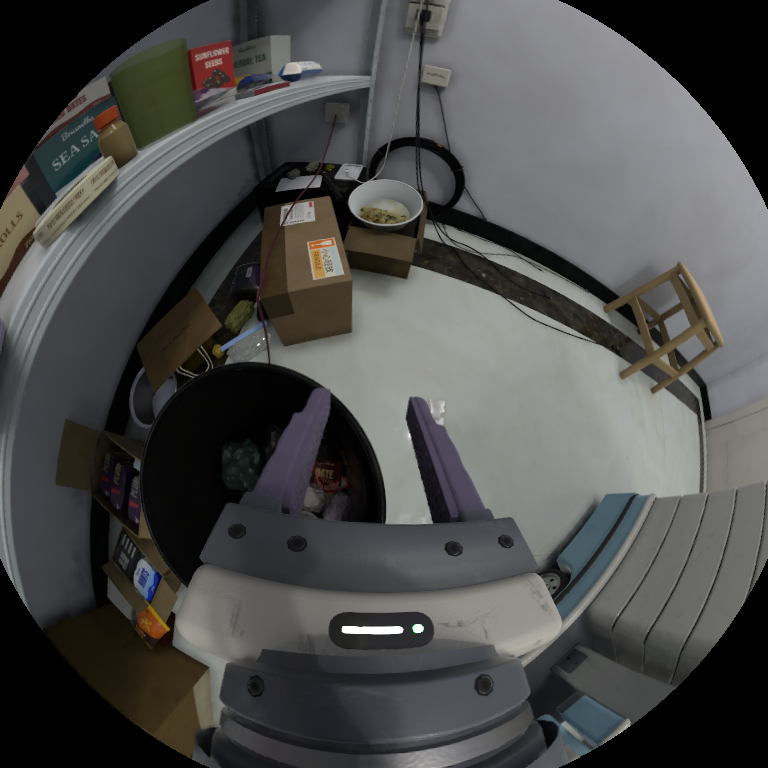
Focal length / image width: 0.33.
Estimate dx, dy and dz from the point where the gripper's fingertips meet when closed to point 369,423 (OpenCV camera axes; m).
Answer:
(-0.021, 0.070, 0.366)

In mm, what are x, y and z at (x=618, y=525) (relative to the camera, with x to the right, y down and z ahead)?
(552, 333, 347)

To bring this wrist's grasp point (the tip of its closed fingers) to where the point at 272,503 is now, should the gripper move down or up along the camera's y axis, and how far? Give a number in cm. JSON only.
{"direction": "down", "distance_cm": 2.3}

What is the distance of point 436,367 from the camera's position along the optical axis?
59.3cm

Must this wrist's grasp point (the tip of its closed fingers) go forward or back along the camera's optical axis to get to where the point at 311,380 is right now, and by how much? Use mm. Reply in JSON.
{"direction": "forward", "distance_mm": 71}

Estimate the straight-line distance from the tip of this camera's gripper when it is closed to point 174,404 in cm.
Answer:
22.7

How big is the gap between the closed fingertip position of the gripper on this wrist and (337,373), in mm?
406

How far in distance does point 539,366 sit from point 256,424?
2.349ft

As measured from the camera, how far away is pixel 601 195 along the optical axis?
0.43 meters

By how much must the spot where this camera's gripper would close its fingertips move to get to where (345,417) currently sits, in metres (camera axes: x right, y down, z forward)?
(-0.026, 0.018, 0.067)

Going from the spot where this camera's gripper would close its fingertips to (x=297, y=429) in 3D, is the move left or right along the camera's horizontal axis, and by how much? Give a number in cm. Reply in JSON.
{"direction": "left", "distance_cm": 3.0}

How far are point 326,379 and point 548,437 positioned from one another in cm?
58.6

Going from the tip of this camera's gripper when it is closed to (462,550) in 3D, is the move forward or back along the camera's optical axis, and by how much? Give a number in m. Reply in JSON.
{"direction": "back", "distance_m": 0.117}

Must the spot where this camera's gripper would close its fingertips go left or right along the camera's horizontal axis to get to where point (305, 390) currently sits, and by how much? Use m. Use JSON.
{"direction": "left", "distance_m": 0.074}

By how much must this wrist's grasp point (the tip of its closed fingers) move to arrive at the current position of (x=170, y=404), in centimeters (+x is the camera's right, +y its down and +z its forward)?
(-22.1, 0.9, 3.9)

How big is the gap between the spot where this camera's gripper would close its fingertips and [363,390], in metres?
0.39

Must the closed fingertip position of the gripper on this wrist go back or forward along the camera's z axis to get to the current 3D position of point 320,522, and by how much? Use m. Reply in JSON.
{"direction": "back", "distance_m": 0.113}

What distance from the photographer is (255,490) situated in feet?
0.24

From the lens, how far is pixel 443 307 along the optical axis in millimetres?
655

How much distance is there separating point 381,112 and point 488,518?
915 mm
